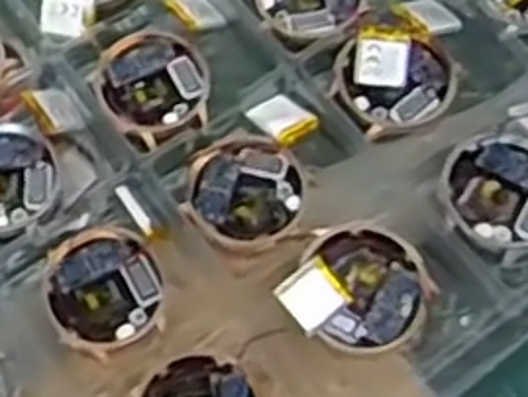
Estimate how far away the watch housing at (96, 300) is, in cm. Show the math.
Opposite edges: (103, 225), (103, 359)
Actual size ≈ 4.8 cm
Size in pixels = 359 − 225 = 134 px
Focal length ≈ 1100 px
Distance from the camera = focal length × actual size / size in pixels = 1100 × 4.8 / 134 = 39.4 cm
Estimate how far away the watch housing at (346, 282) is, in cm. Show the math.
Opposite edges: (273, 290), (438, 290)
Actual size ≈ 5.7 cm
Size in pixels = 438 − 273 = 165 px
Distance from the camera = focal length × actual size / size in pixels = 1100 × 5.7 / 165 = 38.0 cm
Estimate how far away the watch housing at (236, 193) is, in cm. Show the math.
Opposite edges: (185, 196), (305, 195)
Actual size ≈ 4.4 cm
Size in pixels = √((305 − 185)² + (196 − 195)²) = 120 px
Distance from the camera = focal length × actual size / size in pixels = 1100 × 4.4 / 120 = 40.3 cm
